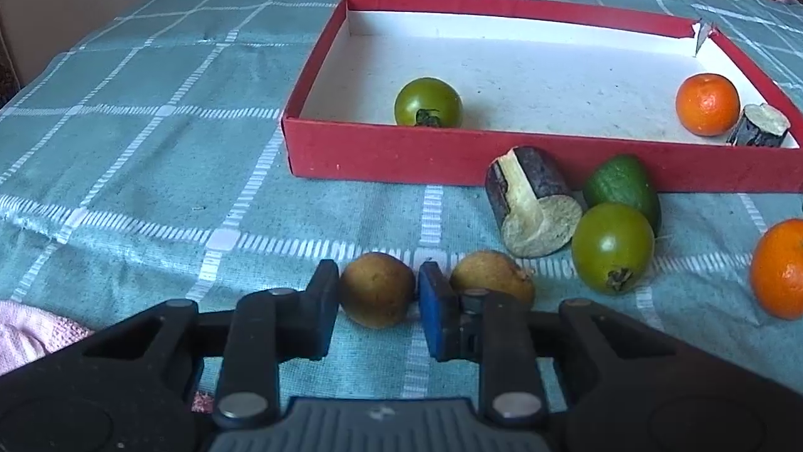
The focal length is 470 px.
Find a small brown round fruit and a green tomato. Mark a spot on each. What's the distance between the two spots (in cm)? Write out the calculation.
Small brown round fruit: pixel (375, 285), depth ≈ 14.0 cm
Green tomato: pixel (427, 100), depth ≈ 22.9 cm
Offset in the image plane ≈ 7.1 cm
Depth offset = 22.9 - 14.0 = 8.9 cm
Straight-line distance = √(offset in the image plane² + depth offset²) = √(7.1² + 8.9²) = 11.4 cm
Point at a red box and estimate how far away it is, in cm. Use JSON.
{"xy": [577, 81], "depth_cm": 30.6}
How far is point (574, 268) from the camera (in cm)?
18.0
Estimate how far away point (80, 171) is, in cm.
24.0
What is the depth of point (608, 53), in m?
0.343
